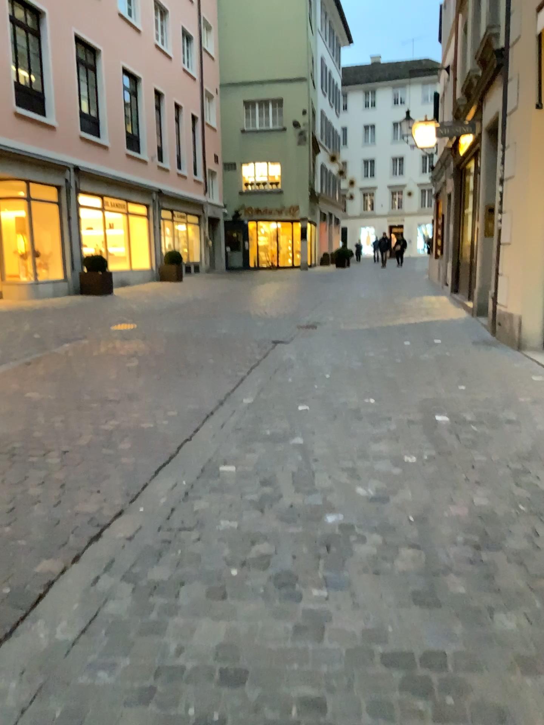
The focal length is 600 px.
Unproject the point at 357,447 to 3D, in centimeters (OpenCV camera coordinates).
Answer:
(52, 56, 363)

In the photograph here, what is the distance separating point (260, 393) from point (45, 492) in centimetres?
198

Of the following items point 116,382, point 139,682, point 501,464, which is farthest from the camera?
point 116,382

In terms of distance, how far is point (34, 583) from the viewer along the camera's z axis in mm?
2289

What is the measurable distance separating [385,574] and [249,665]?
0.69 meters

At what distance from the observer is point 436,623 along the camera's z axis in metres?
1.97

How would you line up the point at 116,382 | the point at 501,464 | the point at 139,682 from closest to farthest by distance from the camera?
the point at 139,682 → the point at 501,464 → the point at 116,382

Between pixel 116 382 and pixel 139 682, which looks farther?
pixel 116 382

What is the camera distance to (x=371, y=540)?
252 cm

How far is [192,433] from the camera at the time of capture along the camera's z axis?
396 centimetres

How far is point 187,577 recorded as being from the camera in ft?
7.54

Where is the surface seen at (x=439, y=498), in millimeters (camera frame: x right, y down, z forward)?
(812, 694, 2910)

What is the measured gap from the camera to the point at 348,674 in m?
1.74

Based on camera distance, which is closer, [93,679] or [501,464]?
[93,679]

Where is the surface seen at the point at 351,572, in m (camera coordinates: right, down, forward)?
(0.31, 0.83, 2.29)

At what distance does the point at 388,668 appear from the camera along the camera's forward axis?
1.76m

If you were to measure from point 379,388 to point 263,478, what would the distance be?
70.1 inches

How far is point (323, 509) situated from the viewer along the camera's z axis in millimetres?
2824

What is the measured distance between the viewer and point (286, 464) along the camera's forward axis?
341 cm

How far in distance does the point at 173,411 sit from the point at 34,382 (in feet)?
4.04

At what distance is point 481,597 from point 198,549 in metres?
1.12

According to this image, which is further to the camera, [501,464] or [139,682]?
[501,464]

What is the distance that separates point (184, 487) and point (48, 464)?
859mm
